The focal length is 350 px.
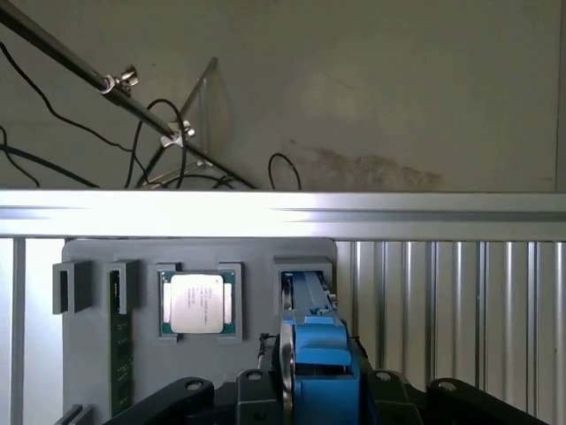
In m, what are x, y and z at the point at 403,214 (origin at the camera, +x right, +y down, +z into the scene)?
(0.095, -0.001, 0.272)

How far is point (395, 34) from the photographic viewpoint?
113.9 centimetres

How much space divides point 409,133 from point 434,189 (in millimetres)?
200

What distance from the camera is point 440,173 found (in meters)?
1.123

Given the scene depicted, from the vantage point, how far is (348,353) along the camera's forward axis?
10.2cm

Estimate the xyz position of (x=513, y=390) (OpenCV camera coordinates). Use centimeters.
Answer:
(18.3, 13.8, 27.3)

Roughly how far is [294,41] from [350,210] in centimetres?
103.0

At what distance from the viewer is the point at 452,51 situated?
1.138 m

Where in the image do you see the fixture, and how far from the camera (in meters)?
(87, 353), 0.259 meters

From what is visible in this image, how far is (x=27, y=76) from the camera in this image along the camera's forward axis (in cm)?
112.2

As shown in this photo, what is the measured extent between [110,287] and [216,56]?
1.059 m

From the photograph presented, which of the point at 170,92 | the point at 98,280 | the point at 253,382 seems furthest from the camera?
the point at 170,92

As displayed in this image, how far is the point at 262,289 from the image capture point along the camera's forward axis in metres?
0.263

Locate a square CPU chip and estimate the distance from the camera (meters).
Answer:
[195, 302], 0.248 meters

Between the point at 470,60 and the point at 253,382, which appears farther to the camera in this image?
the point at 470,60

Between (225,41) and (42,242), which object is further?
(225,41)

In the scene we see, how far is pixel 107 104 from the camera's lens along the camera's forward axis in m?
1.126

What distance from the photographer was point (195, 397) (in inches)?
3.46

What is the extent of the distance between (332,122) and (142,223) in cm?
94.8
